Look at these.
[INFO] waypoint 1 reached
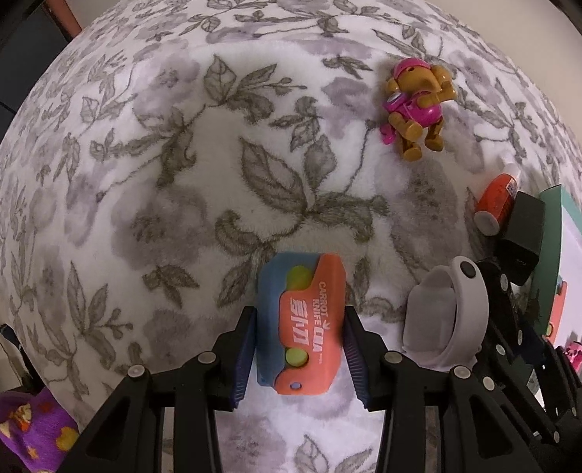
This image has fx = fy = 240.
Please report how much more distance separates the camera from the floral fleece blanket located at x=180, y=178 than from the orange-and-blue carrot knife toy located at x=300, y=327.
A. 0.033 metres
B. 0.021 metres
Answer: A
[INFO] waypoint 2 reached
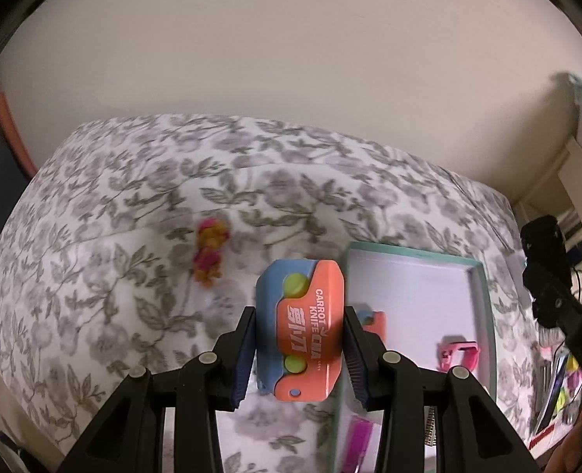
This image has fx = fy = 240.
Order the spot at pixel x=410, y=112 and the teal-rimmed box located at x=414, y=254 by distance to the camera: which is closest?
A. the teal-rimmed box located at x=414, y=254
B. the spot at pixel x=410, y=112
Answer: A
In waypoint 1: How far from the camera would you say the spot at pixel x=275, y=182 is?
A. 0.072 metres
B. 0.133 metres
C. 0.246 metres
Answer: B
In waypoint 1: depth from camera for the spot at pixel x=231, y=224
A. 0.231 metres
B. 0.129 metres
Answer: B
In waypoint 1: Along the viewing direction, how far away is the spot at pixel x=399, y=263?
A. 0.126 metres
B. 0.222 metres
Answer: A
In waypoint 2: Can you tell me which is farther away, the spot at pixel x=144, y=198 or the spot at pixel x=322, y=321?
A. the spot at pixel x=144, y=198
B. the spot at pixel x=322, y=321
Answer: A
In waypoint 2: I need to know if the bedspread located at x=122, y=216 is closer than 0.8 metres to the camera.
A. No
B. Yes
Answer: B
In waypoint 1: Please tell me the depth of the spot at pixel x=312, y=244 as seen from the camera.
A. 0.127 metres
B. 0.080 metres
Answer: A
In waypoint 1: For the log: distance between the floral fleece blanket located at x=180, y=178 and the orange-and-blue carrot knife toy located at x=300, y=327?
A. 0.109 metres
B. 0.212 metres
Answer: A
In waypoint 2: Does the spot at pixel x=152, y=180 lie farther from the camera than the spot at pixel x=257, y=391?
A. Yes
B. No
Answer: A
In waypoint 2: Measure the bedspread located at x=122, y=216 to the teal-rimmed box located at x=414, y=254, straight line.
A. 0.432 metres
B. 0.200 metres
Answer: A
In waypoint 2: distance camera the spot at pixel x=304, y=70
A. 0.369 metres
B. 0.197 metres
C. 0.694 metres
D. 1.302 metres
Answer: A
